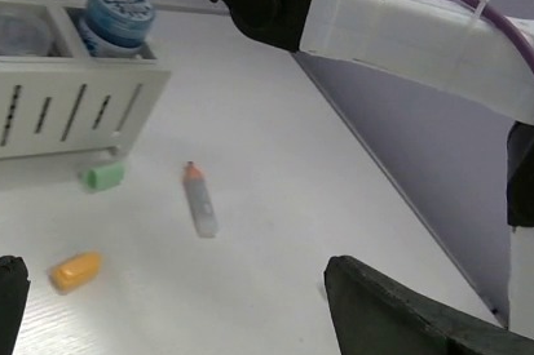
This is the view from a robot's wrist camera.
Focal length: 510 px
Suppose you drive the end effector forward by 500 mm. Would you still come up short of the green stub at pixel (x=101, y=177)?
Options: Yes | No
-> No
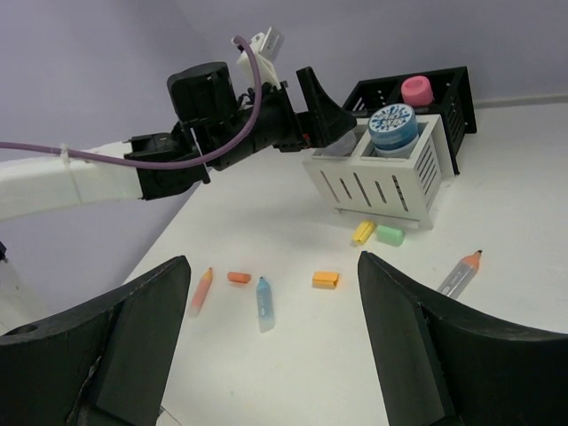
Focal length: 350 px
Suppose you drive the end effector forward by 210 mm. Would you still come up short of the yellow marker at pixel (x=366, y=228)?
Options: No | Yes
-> Yes
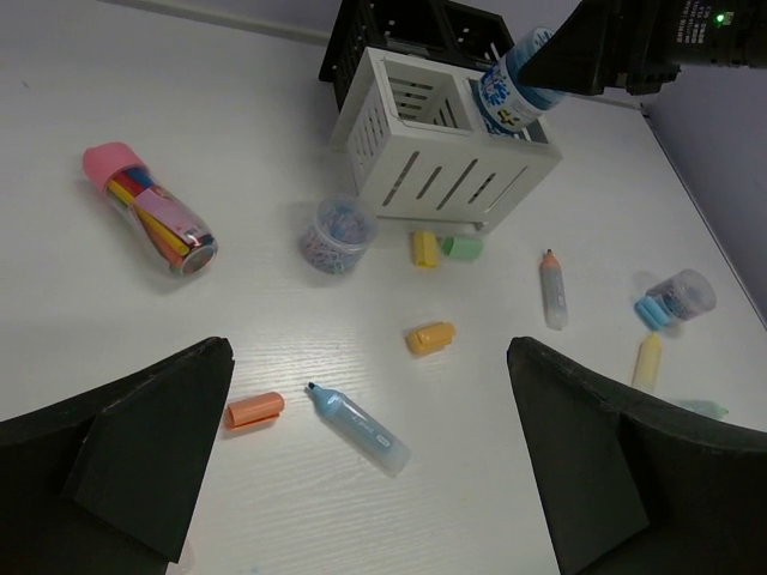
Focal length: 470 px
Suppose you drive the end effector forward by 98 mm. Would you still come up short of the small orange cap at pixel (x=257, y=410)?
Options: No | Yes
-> No
